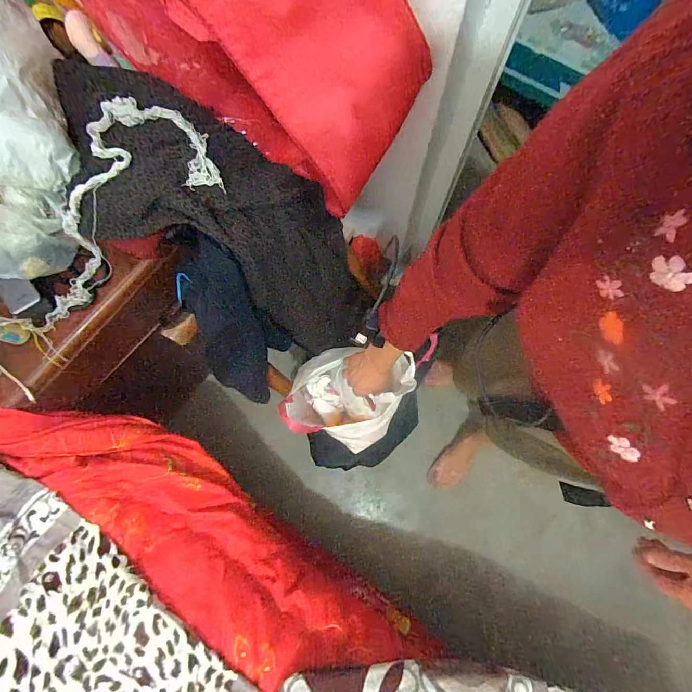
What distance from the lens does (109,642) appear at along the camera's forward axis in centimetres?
61.1

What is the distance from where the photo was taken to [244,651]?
2.086 ft

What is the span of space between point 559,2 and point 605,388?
130.8cm

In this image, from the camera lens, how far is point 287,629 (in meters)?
0.703

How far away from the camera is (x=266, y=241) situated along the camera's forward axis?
2.258 ft

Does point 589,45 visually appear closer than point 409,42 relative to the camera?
No

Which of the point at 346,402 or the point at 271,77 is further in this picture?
the point at 346,402

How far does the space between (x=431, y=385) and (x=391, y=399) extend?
1.658 ft

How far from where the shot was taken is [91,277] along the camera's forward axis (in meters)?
0.689

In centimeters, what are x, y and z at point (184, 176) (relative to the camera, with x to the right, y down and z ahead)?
(-25.0, -26.3, 58.3)

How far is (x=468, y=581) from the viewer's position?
1016mm

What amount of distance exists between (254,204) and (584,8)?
1147 mm

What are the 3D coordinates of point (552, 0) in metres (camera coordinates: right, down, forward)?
(0.562, -0.939, 1.024)

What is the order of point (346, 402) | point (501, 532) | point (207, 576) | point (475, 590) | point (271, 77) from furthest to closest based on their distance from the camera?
point (501, 532)
point (475, 590)
point (346, 402)
point (207, 576)
point (271, 77)

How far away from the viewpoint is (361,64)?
52.6 cm

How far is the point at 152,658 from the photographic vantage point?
0.602 metres

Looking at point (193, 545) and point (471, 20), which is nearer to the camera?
point (471, 20)

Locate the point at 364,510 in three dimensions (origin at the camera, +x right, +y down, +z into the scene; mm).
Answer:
(54, 482, 1108)

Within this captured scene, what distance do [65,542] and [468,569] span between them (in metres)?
0.950

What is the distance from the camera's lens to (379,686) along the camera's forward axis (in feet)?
2.012

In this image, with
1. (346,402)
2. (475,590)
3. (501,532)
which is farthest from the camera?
(501,532)

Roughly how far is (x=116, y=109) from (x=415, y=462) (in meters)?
1.119

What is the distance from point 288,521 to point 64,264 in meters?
0.792
